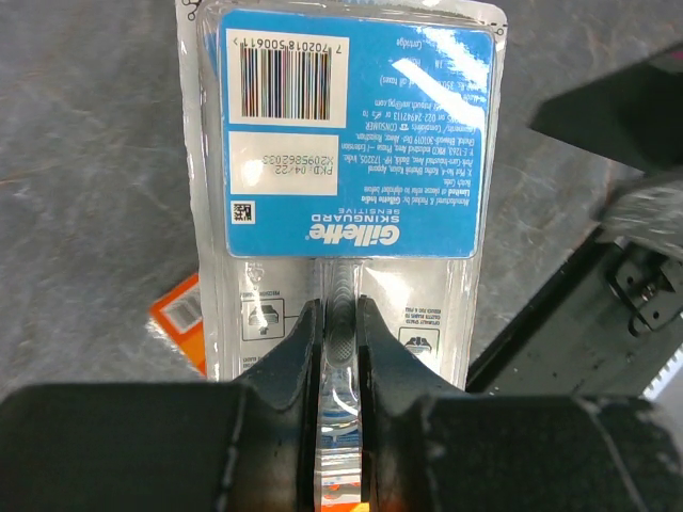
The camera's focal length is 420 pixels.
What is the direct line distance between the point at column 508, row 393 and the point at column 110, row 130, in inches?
12.8 inches
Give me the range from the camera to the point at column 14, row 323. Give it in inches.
9.3 inches
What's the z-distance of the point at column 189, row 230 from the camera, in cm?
25.7 centimetres
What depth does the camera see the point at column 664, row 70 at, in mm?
170 millimetres
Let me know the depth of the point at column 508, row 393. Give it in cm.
31.7 centimetres
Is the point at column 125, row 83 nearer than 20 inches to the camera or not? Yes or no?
Yes
